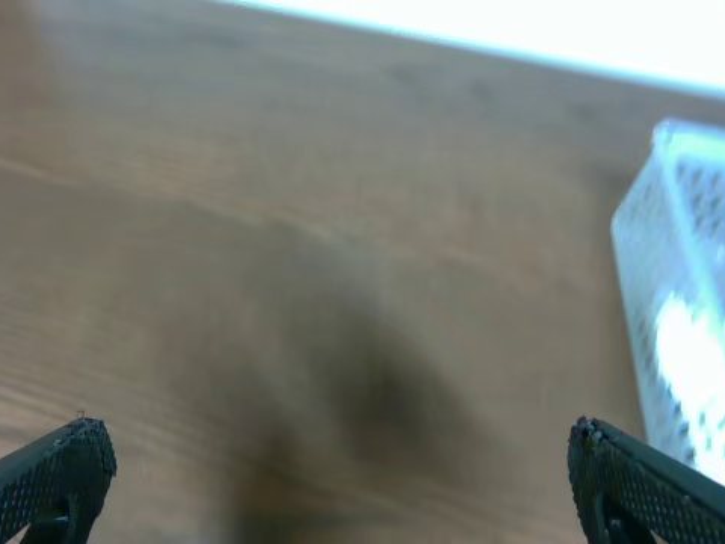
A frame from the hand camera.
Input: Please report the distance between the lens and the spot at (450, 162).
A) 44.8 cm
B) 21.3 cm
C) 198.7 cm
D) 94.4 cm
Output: A
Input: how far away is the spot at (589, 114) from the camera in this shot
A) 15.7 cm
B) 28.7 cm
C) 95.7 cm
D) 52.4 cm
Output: D
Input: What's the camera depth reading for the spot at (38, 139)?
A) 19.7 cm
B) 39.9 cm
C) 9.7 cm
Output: B
